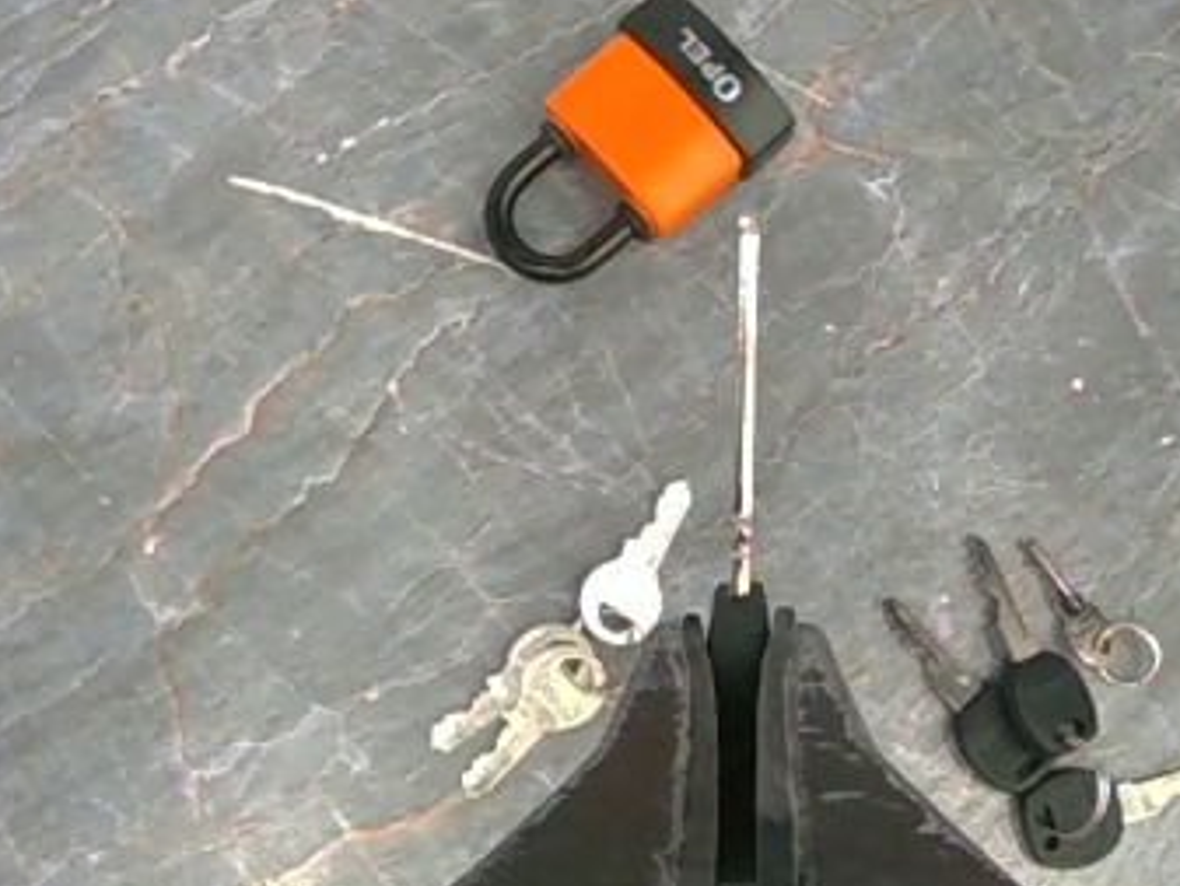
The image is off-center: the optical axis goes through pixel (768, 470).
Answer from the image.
**Using the camera axes x right, y down, z forward, what are the x, y, z coordinates of the orange padlock in metres?**
(-0.024, -0.081, 0.347)

**What are the coordinates, in metres, of the thin silver key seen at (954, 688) in a camera-centered frame with axes x right, y down, z forward?**
(0.043, 0.051, 0.354)

